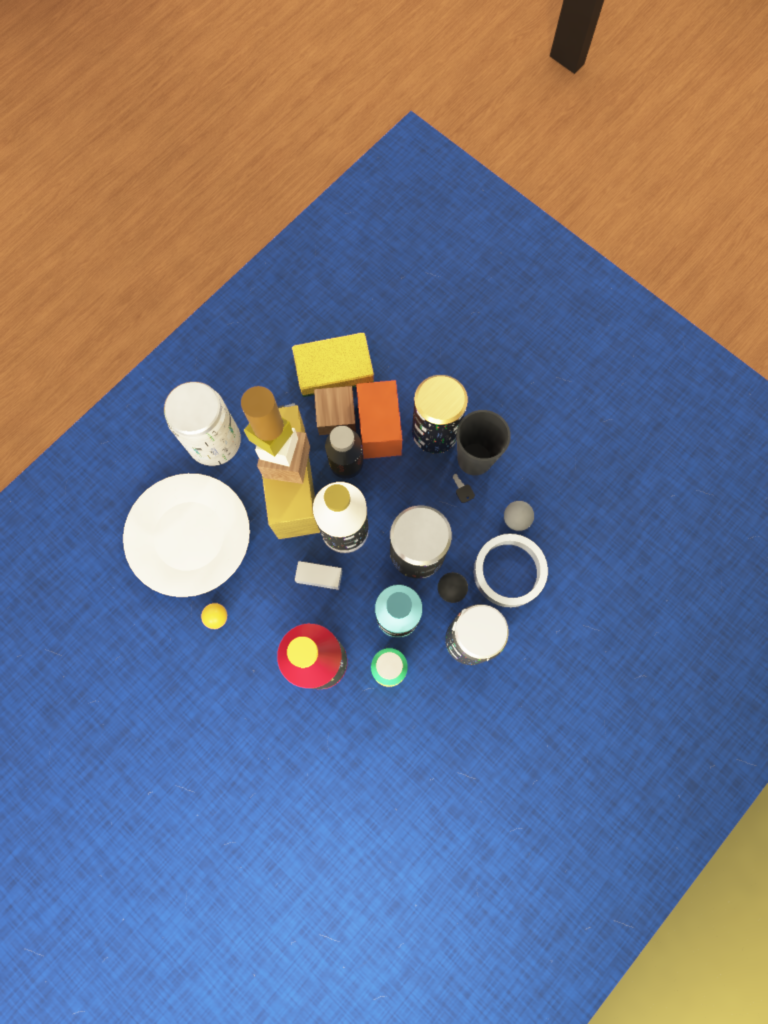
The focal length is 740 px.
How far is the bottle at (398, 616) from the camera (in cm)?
88.5
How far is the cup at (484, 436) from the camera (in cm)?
96.7
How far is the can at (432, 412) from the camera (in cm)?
91.8
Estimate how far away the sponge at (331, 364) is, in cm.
103.4
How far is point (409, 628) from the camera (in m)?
0.892
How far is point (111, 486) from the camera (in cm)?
102.4
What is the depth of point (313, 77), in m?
1.996
